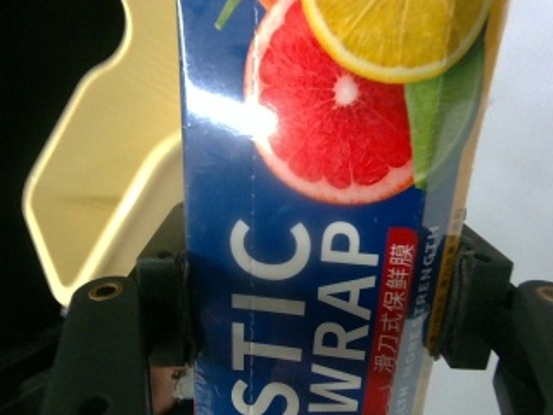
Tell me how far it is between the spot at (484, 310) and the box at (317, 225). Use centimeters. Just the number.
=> 3.9
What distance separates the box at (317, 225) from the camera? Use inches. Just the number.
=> 2.5
